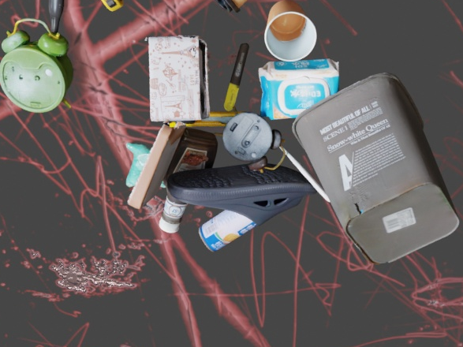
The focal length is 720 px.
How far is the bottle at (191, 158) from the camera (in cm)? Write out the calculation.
Edges: (205, 130), (164, 231)
Actual size parallel to the image plane ≈ 19.2 cm
Apparent size = √((205 - 164)² + (231 - 130)²) = 109 px
Distance = focal length · actual size / apparent size = 720 · 19.2 / 109 = 126.8 cm
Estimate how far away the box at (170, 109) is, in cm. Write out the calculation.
Edges: (163, 36), (140, 209)
Actual size parallel to the image plane ≈ 27.4 cm
Apparent size = √((163 - 140)² + (209 - 36)²) = 175 px
Distance = focal length · actual size / apparent size = 720 · 27.4 / 175 = 112.7 cm
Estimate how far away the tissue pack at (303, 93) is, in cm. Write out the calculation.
Edges: (260, 86), (339, 86)
Actual size parallel to the image plane ≈ 13.3 cm
Apparent size = 339 - 260 = 79 px
Distance = focal length · actual size / apparent size = 720 · 13.3 / 79 = 121.2 cm
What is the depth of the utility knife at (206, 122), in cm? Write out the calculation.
Edges: (165, 122), (231, 118)
Actual size parallel to the image plane ≈ 11.6 cm
Apparent size = √((231 - 165)² + (122 - 118)²) = 66 px
Distance = focal length · actual size / apparent size = 720 · 11.6 / 66 = 126.5 cm
